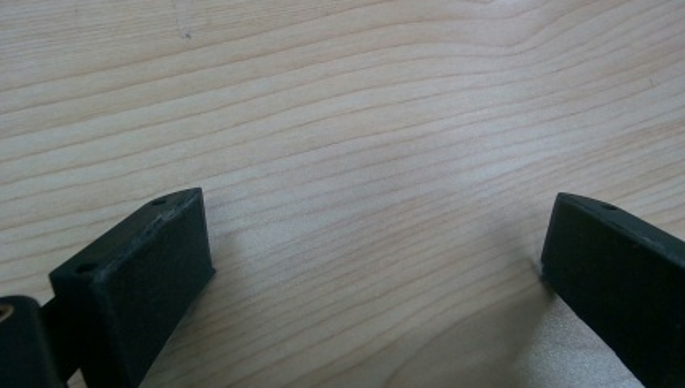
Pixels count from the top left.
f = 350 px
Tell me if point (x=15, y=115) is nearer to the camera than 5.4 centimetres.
no
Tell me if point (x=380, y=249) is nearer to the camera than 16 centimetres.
yes
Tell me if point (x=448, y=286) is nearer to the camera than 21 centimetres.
yes
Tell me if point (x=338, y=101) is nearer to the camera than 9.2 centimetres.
no
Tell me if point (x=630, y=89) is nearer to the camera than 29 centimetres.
yes
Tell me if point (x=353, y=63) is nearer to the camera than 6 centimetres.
no
